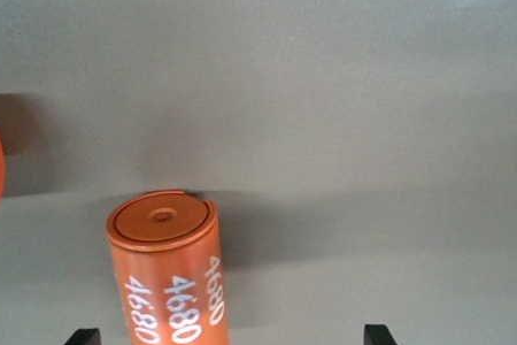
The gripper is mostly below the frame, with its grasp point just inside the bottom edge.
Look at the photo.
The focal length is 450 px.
What depth would a depth sensor at the camera report for the orange cylinder near (169,291)?
[A] 322mm
[B] 175mm
B
How much should the hand move in the plane at right angles to the fingers to point right at the orange cylinder near (169,291)?
[A] 27mm left and 13mm up
[B] 27mm right and 13mm up
A
